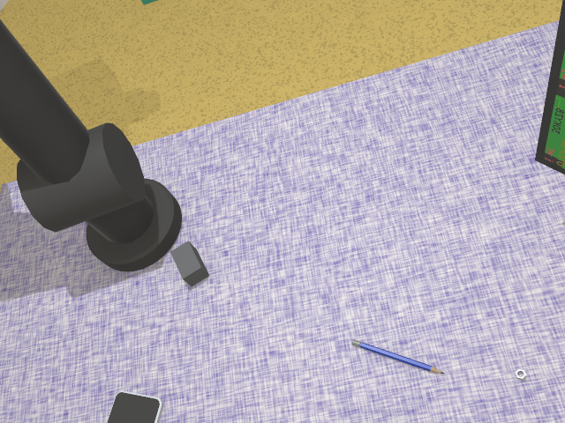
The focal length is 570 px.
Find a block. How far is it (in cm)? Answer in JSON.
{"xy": [189, 263], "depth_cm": 78.4}
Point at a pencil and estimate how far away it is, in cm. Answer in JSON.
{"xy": [395, 356], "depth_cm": 67.1}
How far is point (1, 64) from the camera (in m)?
0.58
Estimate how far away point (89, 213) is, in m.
0.73
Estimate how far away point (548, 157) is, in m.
0.60
